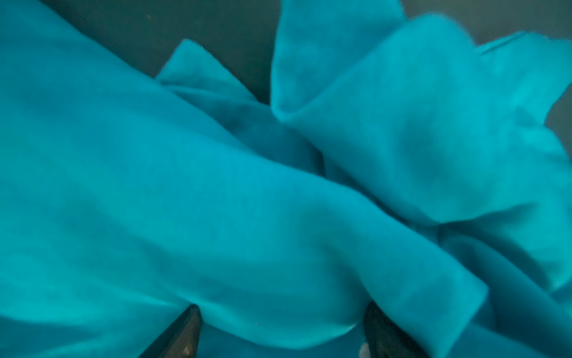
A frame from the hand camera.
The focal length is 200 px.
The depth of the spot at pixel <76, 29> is 3 inches.
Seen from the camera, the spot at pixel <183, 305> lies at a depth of 3 inches.
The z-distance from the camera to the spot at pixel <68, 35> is 3 inches.
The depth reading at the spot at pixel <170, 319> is 3 inches.
